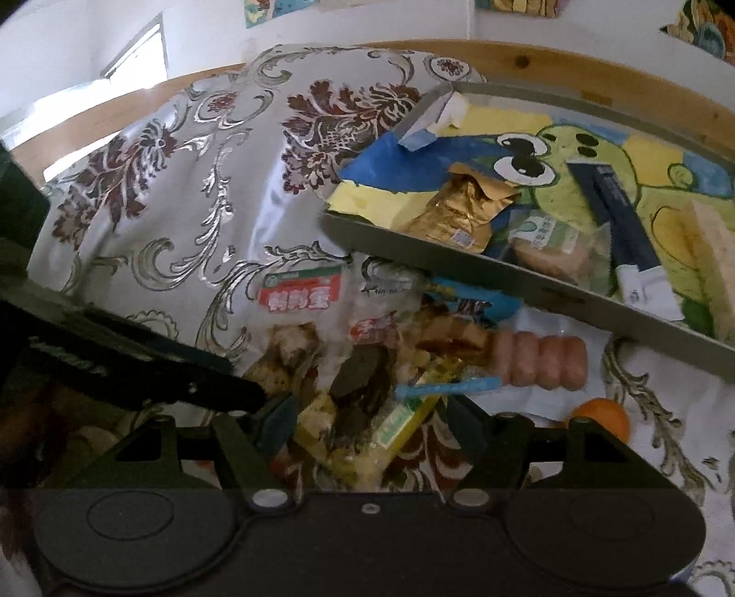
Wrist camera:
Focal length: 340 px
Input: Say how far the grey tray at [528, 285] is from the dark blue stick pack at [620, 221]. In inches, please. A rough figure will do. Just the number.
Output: 4
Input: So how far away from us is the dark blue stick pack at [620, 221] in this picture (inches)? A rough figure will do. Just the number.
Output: 7
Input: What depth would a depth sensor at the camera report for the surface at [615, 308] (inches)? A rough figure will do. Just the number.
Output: 6
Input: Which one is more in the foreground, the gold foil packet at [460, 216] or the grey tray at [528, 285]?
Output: grey tray
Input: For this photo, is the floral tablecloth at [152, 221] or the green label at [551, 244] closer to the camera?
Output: green label
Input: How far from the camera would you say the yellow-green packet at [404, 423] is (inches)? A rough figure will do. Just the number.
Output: 6
